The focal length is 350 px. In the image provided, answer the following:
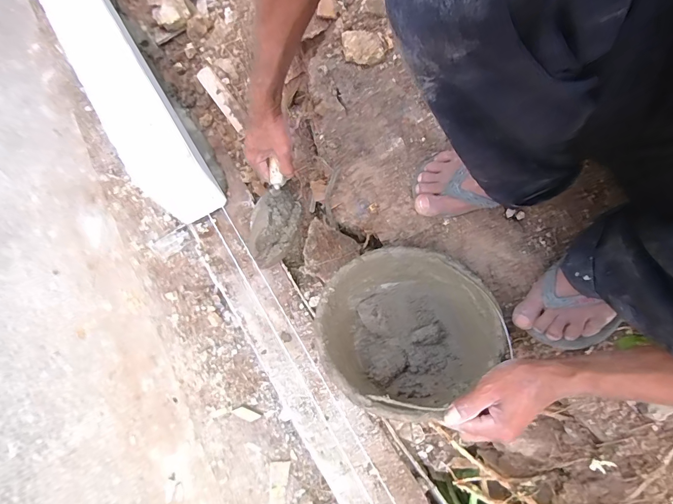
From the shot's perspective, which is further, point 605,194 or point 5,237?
point 5,237

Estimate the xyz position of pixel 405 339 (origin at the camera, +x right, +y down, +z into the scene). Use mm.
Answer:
(119, 150, 603)

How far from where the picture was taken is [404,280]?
0.590 metres

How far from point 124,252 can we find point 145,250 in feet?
0.453

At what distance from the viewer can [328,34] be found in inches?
23.88

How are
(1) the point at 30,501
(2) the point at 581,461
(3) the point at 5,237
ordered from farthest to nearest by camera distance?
(3) the point at 5,237
(1) the point at 30,501
(2) the point at 581,461

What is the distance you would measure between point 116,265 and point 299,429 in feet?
4.248

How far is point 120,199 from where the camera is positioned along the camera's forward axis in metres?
1.600

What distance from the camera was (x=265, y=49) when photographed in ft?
1.425

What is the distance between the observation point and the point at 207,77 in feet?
2.614

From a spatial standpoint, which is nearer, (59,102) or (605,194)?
(605,194)

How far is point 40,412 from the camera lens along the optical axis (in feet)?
4.476

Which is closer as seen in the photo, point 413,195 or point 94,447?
point 413,195

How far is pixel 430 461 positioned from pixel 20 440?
1494 millimetres

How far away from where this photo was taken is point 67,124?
168.9 cm

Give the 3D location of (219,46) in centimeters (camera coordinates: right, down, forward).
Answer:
(-27.2, -48.1, 82.2)

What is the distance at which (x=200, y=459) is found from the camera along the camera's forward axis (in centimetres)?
129.0

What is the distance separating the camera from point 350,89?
0.585 m

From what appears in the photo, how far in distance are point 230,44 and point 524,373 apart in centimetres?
88.0

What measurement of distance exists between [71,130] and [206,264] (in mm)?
1498

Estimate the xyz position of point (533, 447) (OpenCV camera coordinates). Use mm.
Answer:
(286, 283, 505)

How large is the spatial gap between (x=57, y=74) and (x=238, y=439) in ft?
6.298

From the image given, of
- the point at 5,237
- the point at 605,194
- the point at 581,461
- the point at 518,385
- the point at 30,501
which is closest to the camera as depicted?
the point at 518,385
